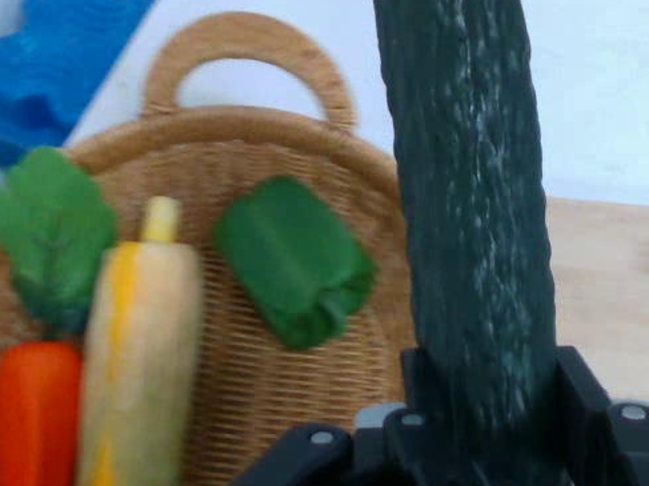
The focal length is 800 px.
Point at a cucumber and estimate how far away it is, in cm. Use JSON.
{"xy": [475, 223], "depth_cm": 16.9}
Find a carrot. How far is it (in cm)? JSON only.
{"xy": [31, 477], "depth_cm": 39.1}
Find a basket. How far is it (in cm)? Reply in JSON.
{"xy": [361, 195], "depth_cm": 43.6}
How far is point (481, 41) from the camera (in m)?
0.167
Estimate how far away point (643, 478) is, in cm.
11.9
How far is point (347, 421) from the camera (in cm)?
43.5
